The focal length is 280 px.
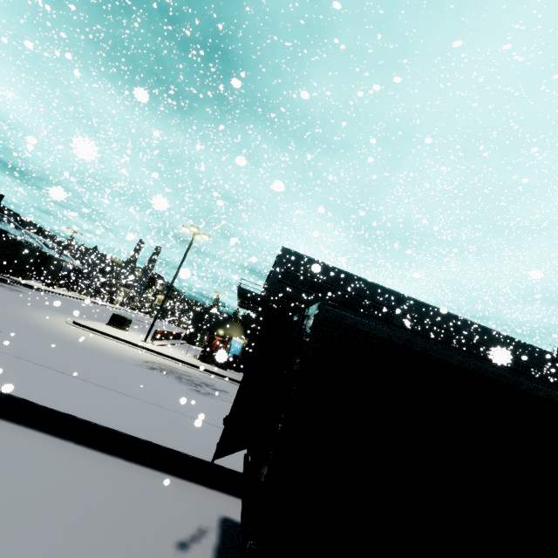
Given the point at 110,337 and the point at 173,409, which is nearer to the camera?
the point at 173,409

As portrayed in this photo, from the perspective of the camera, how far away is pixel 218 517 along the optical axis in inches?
204

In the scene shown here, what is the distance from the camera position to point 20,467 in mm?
4590

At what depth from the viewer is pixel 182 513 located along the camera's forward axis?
4.92m

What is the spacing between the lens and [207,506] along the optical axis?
538 centimetres

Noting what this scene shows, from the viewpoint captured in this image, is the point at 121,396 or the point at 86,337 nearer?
the point at 121,396

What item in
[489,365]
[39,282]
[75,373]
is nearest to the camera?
[489,365]

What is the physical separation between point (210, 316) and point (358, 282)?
20.7 meters

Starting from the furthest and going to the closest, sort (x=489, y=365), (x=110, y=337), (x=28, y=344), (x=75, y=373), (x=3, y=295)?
1. (x=3, y=295)
2. (x=110, y=337)
3. (x=28, y=344)
4. (x=75, y=373)
5. (x=489, y=365)

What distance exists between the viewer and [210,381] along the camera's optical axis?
17203mm

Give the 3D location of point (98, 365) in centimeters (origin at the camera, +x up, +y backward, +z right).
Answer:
(-360, -1156, -746)

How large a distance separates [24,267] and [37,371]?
1254 inches

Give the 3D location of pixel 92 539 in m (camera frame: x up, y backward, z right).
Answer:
(-3.53, -3.78, -2.52)

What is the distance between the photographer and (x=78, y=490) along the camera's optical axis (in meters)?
4.57

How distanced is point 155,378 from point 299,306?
21908 millimetres

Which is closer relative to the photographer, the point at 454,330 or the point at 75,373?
the point at 75,373

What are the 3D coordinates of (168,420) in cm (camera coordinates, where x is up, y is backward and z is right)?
(-388, -764, -302)

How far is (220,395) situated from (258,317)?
17.9 meters

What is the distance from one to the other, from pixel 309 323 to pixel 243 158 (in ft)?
9.68

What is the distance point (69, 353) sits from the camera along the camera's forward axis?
11.8 m

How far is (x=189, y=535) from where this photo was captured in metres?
4.48

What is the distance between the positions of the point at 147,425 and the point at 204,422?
6.95 feet

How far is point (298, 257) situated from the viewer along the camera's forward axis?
3459cm
